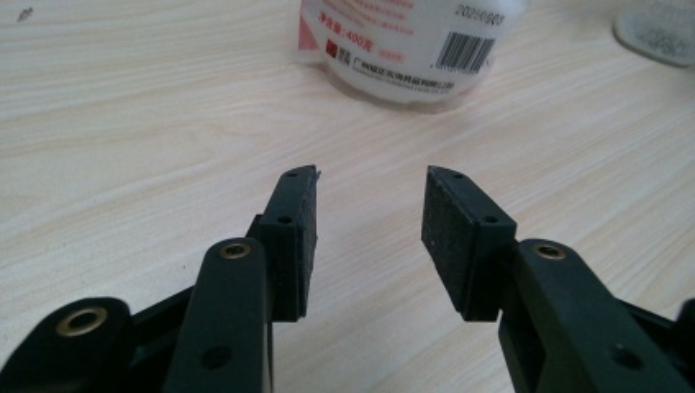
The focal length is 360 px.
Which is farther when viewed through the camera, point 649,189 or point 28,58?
point 649,189

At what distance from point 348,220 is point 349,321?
47 millimetres

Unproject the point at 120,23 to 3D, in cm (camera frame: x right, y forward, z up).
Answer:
(-14.4, 22.4, 11.0)

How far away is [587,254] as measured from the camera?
7.09 inches

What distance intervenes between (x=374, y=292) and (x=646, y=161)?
213 mm

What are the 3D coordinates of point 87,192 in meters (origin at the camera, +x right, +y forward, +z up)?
(-0.113, 0.154, 0.002)

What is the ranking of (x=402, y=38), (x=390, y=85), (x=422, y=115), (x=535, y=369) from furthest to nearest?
(x=422, y=115), (x=390, y=85), (x=402, y=38), (x=535, y=369)

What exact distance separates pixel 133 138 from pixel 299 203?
13.1 centimetres

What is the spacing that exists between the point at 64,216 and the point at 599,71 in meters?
0.373

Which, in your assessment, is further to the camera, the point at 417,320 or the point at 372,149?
the point at 372,149

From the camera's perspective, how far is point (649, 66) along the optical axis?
1.024ft

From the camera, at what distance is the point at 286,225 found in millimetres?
79

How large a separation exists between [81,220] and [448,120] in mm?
198

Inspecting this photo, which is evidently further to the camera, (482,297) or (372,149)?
(372,149)

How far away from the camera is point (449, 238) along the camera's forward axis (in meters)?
0.092

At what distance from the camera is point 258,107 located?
0.201m

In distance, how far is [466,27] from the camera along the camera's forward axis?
0.558ft

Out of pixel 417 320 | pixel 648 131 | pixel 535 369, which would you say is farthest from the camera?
pixel 648 131

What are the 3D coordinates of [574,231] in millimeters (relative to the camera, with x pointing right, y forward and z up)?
(120, 187, -19)

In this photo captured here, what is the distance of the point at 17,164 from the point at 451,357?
20.4cm

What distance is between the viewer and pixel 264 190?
0.557 feet

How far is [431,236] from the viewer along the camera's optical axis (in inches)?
4.37

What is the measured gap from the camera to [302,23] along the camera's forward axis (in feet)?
0.690
